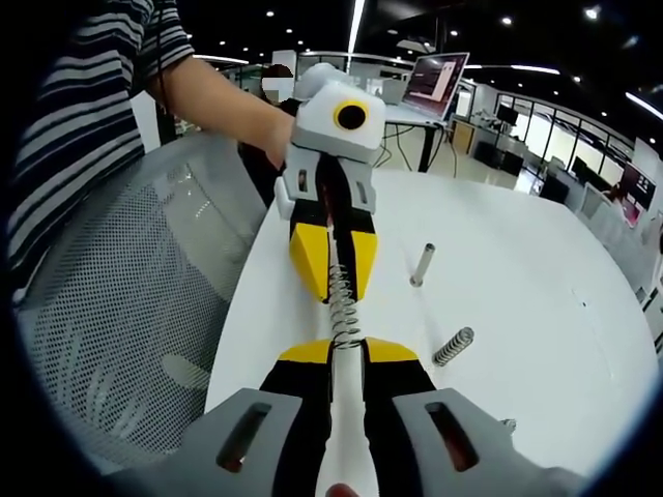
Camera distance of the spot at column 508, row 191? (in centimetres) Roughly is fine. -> Estimated at 57cm.
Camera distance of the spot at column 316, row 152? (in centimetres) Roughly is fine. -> Estimated at 17cm.
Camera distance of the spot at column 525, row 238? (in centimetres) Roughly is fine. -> Estimated at 36cm.
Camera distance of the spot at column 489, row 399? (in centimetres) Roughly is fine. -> Estimated at 14cm.
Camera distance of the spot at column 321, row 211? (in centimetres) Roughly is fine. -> Estimated at 15cm.
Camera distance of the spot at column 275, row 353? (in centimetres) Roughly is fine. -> Estimated at 18cm.
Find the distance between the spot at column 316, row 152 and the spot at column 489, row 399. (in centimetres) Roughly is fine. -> approx 28cm
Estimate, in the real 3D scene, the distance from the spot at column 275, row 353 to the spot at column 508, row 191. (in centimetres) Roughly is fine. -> Looks like 80cm.
